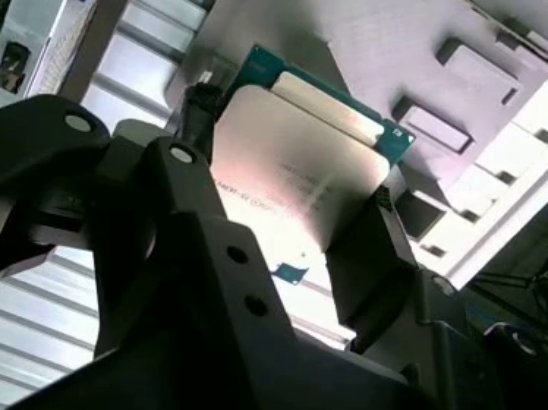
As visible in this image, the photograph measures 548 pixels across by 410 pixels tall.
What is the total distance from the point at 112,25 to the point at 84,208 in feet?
0.893

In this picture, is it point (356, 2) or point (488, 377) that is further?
point (356, 2)

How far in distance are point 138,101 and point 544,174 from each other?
0.304 m

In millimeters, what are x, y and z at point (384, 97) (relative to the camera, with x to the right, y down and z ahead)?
(74, -73, 400)

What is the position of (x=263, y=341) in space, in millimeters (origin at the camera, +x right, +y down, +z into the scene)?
(-2, 18, 77)

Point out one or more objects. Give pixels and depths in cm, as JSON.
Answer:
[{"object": "cpu", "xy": [293, 173], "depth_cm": 15.6}]

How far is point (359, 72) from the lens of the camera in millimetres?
390

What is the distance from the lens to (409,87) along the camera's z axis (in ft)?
1.304

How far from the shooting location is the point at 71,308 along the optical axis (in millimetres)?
440

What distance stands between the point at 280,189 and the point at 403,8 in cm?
25.6

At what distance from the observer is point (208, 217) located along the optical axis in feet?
0.315

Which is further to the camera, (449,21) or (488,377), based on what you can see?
(449,21)

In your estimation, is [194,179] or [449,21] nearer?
[194,179]

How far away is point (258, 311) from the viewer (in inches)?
3.34

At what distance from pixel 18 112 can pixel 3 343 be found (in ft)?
1.345

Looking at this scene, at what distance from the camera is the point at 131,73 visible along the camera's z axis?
0.379 meters

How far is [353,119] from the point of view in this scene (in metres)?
0.162

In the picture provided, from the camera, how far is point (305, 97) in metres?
0.159
